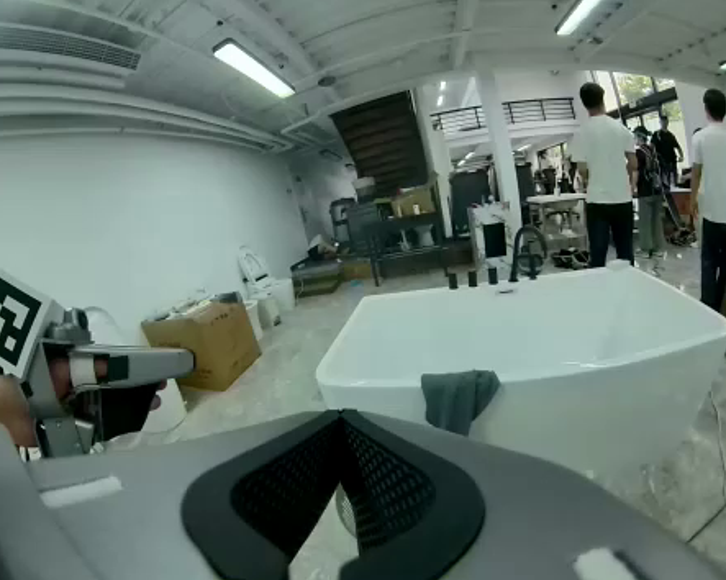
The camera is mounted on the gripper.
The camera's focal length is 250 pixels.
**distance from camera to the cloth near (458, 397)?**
0.58 m

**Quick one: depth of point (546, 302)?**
0.99 m

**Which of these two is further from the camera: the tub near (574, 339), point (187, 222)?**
point (187, 222)

